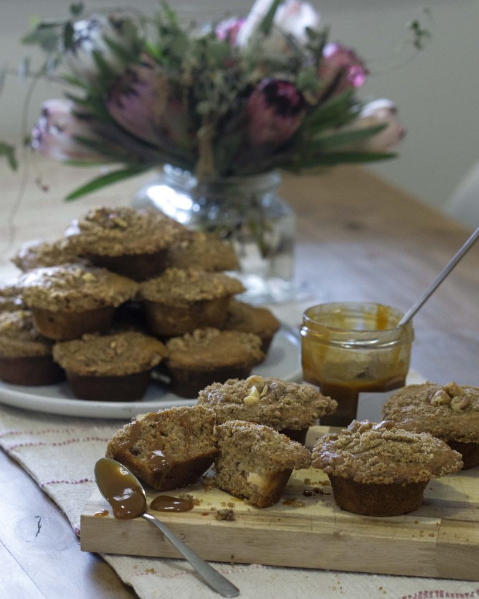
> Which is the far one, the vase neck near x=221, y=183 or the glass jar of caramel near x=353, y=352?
The vase neck
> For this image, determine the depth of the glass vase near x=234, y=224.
~121.1 cm
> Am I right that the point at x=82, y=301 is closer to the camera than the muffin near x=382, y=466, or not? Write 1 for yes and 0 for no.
0
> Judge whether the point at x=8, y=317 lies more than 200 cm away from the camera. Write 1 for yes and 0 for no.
0
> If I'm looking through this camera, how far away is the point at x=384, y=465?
~80.6 cm
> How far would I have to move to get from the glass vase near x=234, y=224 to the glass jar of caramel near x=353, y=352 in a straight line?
~30.5 cm
